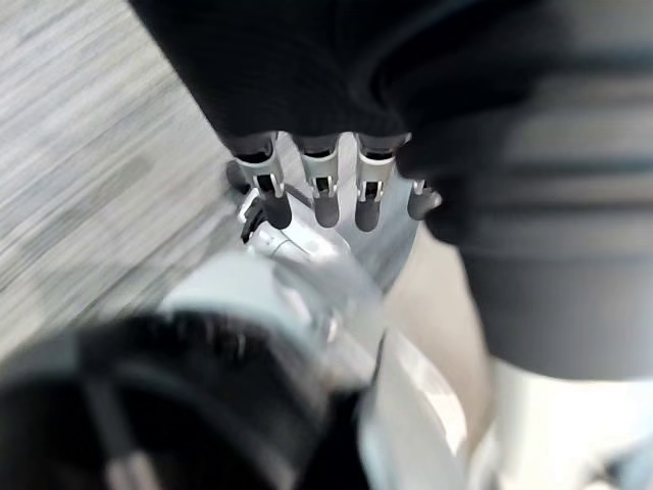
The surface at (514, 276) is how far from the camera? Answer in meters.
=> ~0.069 m.
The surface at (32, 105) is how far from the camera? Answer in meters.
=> ~0.506 m.
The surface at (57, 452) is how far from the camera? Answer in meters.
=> ~0.125 m.
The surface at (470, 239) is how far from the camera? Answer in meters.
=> ~0.067 m.
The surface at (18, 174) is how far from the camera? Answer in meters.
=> ~0.495 m.
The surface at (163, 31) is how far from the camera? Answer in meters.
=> ~0.060 m.
